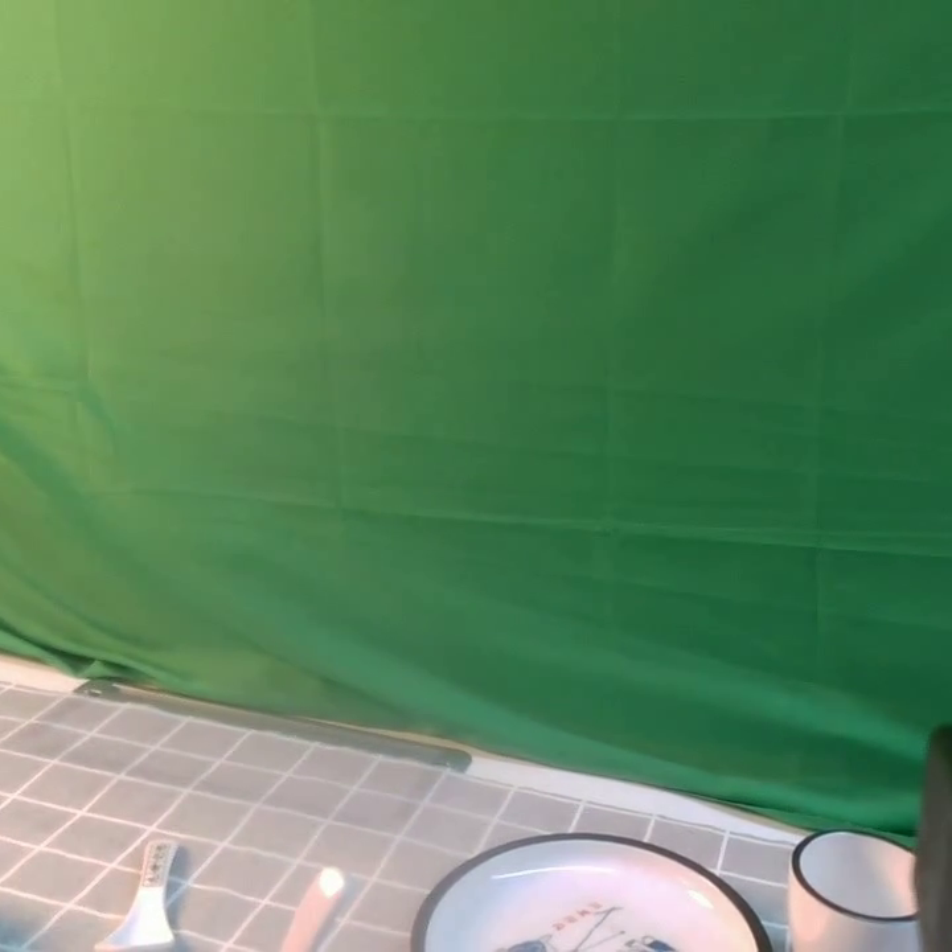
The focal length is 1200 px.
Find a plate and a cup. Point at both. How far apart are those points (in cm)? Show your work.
Plate: at (575, 890), depth ~ 70.2 cm
Cup: at (852, 868), depth ~ 65.4 cm
Difference across the image ~ 15.5 cm
Depth difference = 70.2 - 65.4 = 4.8 cm
Straight-line distance = sqrt(difference across the image**2 + depth difference**2) = sqrt(15.5**2 + 4.8**2) = 16.2 cm
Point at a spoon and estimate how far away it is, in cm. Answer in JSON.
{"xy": [323, 894], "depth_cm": 68.3}
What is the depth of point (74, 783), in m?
0.76
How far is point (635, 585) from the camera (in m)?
0.78
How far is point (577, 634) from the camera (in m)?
0.80
